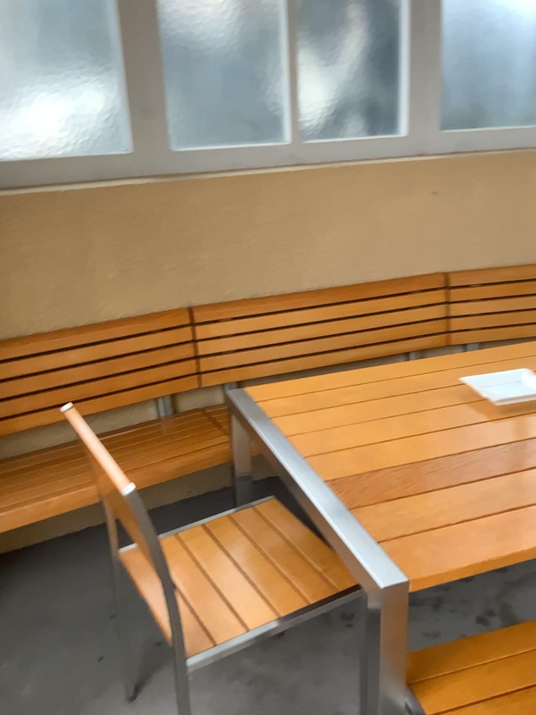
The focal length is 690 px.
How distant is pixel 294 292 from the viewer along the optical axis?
273 cm

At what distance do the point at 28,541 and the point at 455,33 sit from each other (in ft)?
8.33

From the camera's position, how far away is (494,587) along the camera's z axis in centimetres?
217

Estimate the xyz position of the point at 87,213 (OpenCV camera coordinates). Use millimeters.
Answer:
(-604, -482, 2318)

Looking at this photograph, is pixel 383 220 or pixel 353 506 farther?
pixel 383 220

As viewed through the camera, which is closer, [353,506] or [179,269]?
[353,506]

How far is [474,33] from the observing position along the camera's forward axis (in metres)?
2.82

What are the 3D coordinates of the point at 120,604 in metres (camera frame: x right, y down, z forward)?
(-0.44, 0.73, 2.07)

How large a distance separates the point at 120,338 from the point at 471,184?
1.55 metres

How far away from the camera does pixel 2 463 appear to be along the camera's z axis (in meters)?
2.34

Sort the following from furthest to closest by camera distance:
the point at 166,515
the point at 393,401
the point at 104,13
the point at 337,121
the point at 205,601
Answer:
the point at 337,121, the point at 166,515, the point at 104,13, the point at 393,401, the point at 205,601

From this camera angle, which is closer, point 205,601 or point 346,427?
point 205,601

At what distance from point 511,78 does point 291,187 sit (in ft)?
3.59

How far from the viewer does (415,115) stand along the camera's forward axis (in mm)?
2816

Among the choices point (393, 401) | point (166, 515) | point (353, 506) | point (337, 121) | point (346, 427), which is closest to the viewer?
point (353, 506)

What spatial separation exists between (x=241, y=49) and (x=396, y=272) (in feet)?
3.47

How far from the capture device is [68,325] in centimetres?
239

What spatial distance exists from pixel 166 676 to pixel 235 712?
0.23m

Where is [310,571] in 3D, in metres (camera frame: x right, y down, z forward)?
(0.10, 0.48, 1.57)

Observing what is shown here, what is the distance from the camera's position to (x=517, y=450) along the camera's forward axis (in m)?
1.52

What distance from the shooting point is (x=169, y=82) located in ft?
8.21

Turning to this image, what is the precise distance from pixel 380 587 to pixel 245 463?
2.81 ft

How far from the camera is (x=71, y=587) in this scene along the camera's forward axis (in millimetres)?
2283
